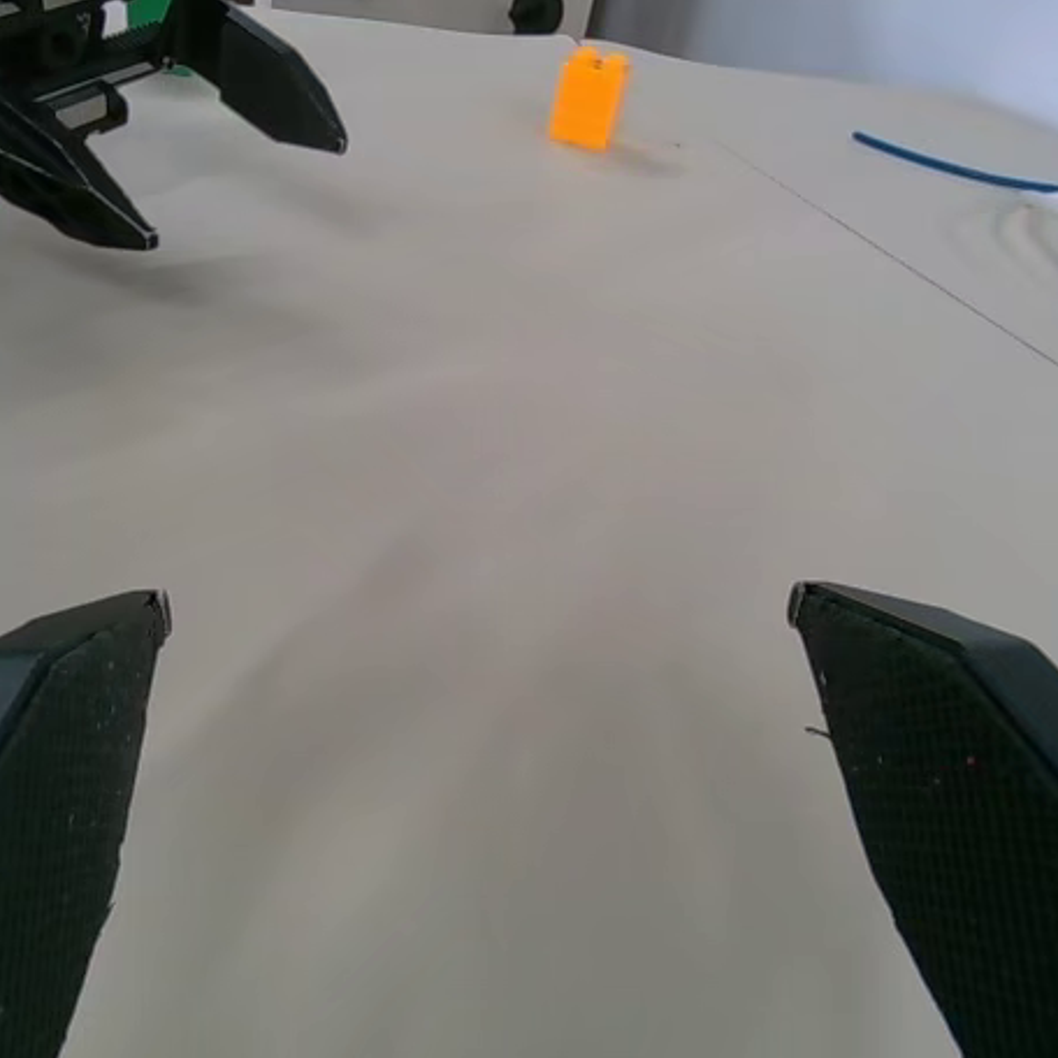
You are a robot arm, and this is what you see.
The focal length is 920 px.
| width of the orange-yellow cube in scene (cm) | 3.5 |
| the orange-yellow cube longest visible dimension (cm) | 4.9 |
| the orange-yellow cube depth (cm) | 47.1 |
